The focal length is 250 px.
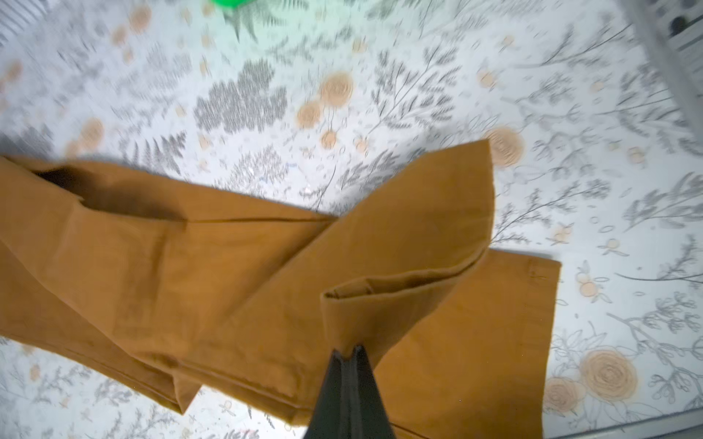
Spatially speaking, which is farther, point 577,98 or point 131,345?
point 131,345

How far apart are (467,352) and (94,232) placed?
41.0cm

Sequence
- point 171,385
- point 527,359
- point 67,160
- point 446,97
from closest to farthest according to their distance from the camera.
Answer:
point 527,359 → point 446,97 → point 171,385 → point 67,160

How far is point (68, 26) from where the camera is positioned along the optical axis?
1.296ft

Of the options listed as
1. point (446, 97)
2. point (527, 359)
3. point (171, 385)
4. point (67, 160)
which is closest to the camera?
point (527, 359)

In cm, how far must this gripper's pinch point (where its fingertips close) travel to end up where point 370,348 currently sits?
0.9

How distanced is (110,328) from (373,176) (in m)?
0.325

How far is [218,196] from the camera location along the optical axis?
11.82 inches

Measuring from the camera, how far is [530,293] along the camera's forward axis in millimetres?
219

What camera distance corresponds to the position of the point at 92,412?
12.50 inches

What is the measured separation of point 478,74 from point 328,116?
16.0cm

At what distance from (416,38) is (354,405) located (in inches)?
12.35

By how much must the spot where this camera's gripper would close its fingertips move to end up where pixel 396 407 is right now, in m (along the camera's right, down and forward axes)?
(0.046, 0.115, 0.137)

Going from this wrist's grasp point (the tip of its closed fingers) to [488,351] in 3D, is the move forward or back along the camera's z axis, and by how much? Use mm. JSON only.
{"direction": "forward", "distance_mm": 126}

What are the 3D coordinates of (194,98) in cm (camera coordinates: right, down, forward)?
(-20.2, -14.9, 32.6)

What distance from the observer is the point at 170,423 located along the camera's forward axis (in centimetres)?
29.1

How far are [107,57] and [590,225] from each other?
0.639 m

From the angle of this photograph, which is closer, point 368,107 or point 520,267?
point 520,267

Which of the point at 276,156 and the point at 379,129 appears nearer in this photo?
the point at 379,129

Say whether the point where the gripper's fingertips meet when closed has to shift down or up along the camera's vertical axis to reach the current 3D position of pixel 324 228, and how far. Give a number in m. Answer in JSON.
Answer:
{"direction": "up", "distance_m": 0.042}

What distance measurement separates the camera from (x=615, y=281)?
0.689 ft

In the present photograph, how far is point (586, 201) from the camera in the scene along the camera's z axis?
0.722 feet

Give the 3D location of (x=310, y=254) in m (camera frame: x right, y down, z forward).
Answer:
(-0.038, 0.033, 0.255)

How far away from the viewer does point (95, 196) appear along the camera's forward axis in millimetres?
333

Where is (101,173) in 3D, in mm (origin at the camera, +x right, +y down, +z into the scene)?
(-336, -59, 336)

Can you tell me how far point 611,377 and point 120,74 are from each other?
2.157 ft

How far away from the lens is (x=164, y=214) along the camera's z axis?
1.010ft
